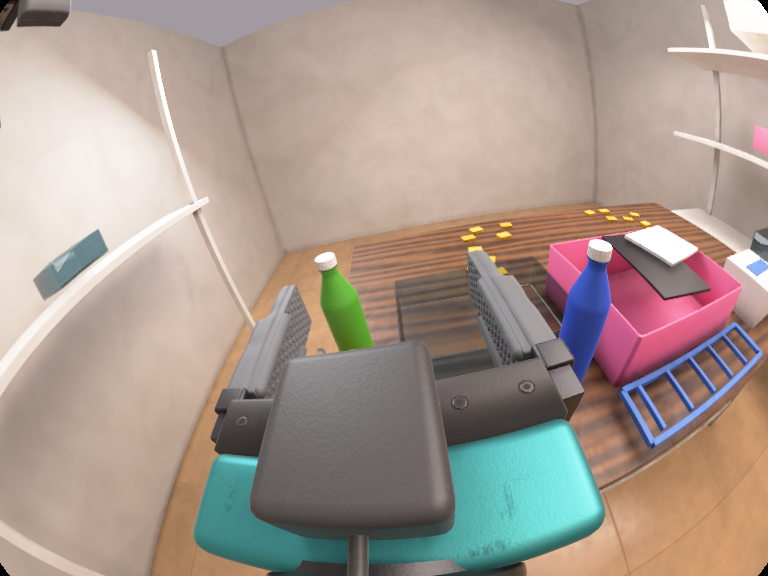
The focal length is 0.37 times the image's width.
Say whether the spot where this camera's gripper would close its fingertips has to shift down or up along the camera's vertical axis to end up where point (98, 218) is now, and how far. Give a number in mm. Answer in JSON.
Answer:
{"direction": "up", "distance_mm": 356}

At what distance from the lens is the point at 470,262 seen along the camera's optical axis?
139 millimetres

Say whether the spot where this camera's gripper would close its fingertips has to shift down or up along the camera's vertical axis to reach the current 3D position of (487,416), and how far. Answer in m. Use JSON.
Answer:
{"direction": "down", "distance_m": 0.030}

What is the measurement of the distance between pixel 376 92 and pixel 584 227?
245.3cm

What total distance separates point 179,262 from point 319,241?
1898 mm

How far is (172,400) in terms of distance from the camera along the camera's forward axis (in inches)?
49.50

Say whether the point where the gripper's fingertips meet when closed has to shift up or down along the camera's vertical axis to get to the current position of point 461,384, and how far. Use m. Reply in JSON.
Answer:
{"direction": "down", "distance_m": 0.024}

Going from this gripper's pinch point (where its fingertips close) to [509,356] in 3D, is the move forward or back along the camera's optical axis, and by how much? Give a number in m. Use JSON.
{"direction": "back", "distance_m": 0.060}

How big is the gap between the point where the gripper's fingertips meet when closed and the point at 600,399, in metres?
0.512

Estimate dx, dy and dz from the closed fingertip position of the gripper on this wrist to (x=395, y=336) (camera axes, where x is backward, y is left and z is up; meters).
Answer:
(-0.519, -0.028, -0.116)

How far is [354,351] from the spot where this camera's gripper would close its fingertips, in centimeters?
10.3

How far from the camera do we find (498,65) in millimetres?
2212

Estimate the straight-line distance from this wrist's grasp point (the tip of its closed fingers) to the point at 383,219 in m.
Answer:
3.137

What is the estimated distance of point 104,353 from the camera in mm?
868

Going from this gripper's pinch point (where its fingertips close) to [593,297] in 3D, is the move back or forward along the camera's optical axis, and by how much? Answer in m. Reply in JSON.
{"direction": "forward", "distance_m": 0.144}

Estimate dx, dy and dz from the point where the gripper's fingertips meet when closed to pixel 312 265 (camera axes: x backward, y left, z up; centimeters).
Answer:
(-276.2, 75.1, 23.7)

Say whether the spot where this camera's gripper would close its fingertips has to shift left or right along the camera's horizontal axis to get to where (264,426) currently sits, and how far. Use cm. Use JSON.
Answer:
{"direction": "left", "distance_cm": 3.3}

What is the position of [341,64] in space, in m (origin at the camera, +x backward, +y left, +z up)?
(-2.238, 0.430, 2.259)

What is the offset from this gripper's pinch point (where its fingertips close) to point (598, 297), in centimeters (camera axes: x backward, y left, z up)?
(-14.0, -28.0, -1.2)

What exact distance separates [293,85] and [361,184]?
135.0 centimetres
